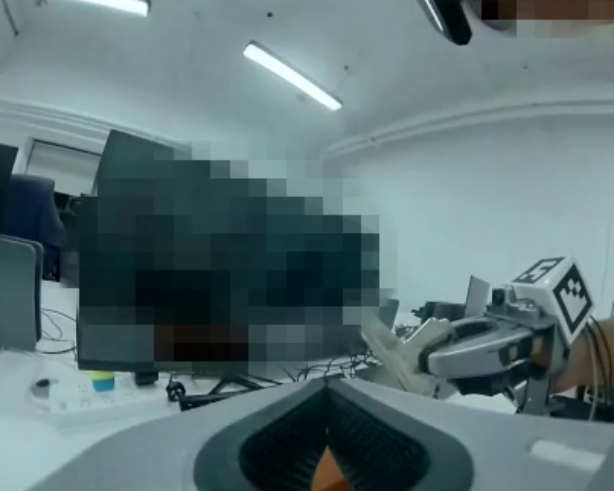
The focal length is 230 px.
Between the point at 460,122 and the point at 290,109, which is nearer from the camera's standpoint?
the point at 460,122

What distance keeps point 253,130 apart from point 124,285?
3.80 m

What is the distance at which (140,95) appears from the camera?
2573 mm

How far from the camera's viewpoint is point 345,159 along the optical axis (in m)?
3.91

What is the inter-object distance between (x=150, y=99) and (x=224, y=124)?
1.14m

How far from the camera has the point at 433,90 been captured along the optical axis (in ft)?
7.80

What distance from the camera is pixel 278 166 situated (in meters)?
3.87

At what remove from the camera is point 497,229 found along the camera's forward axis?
1842 millimetres

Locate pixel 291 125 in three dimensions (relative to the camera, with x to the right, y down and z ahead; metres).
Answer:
(-0.283, -2.084, 3.829)

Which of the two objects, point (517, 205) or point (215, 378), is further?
point (517, 205)

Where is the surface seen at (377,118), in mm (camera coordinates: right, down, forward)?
(1035, -1971, 3235)

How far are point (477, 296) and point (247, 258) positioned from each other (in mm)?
1630

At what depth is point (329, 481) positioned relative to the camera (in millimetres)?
218

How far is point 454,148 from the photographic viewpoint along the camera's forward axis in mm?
2363

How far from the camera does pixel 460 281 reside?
80.21 inches

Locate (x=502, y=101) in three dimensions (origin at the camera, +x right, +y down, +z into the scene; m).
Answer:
(1.823, -1.451, 1.607)

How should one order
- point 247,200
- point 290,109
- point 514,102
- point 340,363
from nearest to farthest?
point 247,200 → point 340,363 → point 514,102 → point 290,109

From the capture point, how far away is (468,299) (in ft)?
3.96

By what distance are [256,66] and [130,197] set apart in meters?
3.38

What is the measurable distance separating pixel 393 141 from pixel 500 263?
224.7 cm

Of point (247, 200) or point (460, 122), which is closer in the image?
point (247, 200)

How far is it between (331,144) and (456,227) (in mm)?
2595

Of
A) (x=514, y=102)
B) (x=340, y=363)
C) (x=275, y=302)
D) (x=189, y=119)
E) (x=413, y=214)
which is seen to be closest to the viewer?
(x=275, y=302)
